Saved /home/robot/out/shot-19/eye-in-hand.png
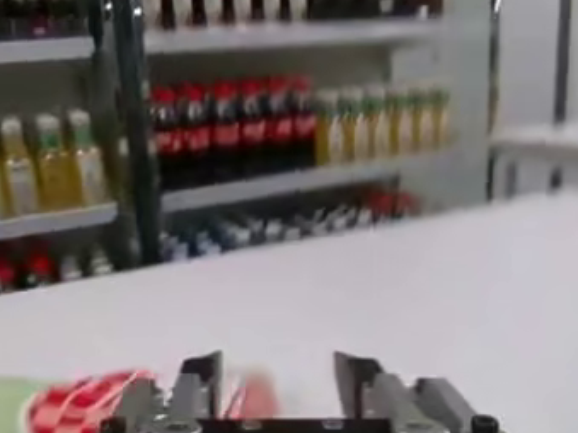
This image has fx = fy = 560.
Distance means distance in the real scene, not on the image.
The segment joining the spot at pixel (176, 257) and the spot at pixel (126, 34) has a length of 20.9 inches.
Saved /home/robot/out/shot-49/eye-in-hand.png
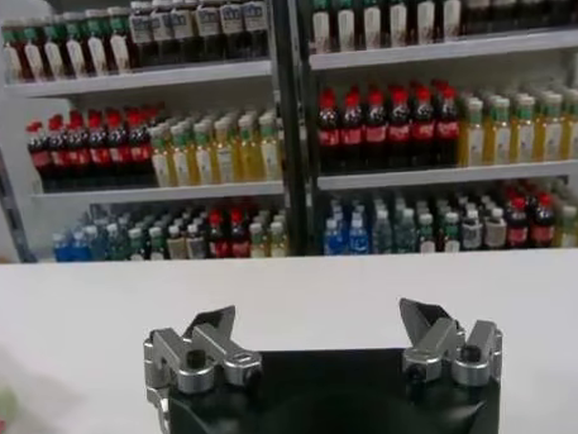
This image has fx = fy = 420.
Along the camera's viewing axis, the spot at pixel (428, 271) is 20.5 inches out.
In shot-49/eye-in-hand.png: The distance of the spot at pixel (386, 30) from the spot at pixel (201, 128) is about 24.9 inches.
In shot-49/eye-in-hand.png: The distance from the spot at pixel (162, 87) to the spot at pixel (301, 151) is 27.8 inches.
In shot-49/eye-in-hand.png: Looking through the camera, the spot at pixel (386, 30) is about 47.1 inches away.
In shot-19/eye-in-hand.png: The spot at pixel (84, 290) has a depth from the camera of 20.6 inches.
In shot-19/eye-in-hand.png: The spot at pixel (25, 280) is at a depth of 48.2 inches.
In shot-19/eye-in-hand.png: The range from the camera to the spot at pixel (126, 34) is 44.0 inches.
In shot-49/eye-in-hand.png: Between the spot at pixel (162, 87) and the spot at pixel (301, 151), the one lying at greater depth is the spot at pixel (162, 87).
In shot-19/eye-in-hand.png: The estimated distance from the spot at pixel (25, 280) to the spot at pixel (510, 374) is 44.6 inches.
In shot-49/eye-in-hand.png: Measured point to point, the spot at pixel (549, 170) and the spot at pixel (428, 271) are 34.8 inches apart.
